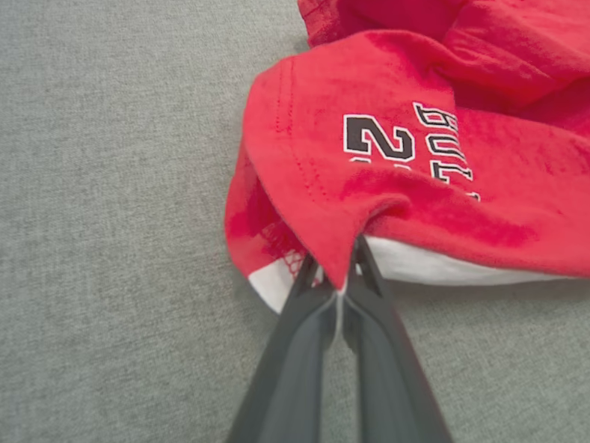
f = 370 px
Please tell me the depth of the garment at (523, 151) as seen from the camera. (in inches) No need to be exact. 7 inches.
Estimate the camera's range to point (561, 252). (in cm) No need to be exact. 14 centimeters.
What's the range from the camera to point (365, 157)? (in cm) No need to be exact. 14 centimeters.
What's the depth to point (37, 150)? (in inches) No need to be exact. 6 inches.
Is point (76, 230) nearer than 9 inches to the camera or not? Yes.
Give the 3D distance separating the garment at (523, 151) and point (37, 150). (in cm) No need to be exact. 22 centimeters.
